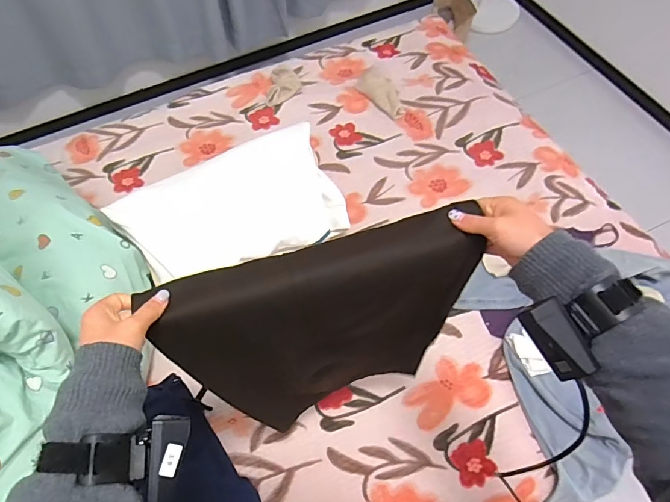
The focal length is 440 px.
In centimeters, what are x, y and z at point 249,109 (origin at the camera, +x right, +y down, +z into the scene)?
(-27.9, -44.5, 145.7)

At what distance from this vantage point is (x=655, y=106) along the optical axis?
203.3 centimetres

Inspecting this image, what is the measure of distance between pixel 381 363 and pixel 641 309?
0.448m

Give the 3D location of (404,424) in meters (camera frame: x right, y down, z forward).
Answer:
(0.154, 0.392, 0.971)

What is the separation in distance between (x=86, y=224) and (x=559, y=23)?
7.407ft

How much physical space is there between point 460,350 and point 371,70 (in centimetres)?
93.8

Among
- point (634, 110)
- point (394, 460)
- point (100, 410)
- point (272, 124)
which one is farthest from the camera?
point (634, 110)

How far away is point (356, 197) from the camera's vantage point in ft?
4.261

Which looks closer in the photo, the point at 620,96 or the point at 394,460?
the point at 394,460

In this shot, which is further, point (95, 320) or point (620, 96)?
point (620, 96)

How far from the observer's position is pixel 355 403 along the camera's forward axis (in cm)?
99.2

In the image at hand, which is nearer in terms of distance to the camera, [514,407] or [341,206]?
[514,407]

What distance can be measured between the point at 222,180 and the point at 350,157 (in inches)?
16.06

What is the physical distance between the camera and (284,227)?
1088 millimetres

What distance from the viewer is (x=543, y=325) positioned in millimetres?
375

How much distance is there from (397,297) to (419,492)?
0.582m

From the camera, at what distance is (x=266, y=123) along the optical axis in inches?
56.31

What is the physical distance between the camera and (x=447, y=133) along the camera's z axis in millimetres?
1409

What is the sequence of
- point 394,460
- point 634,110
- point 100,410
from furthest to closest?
1. point 634,110
2. point 394,460
3. point 100,410

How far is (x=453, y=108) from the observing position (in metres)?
1.424

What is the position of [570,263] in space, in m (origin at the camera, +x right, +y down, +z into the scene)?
(0.202, 0.013, 0.395)

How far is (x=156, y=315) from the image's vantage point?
15.75 inches

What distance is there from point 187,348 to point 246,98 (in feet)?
3.909
